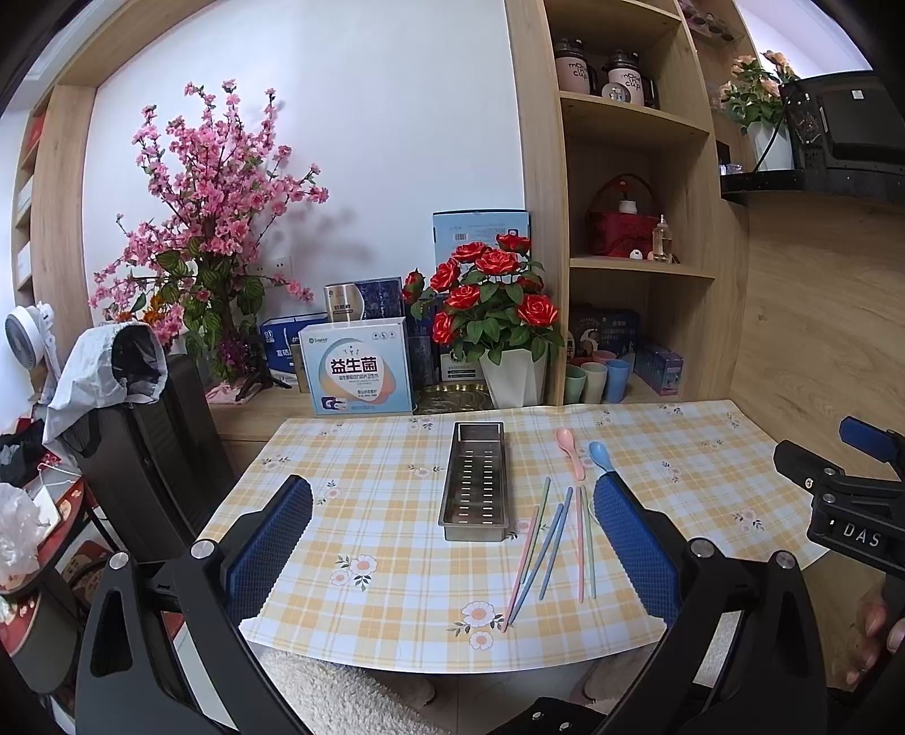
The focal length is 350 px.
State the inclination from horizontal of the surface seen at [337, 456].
About 0°.
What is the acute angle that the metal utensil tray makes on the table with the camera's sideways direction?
About 85°.
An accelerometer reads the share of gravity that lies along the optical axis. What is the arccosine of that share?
About 69°.
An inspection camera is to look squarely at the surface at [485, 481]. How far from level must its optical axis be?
About 85°.
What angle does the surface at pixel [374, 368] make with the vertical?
About 0°.
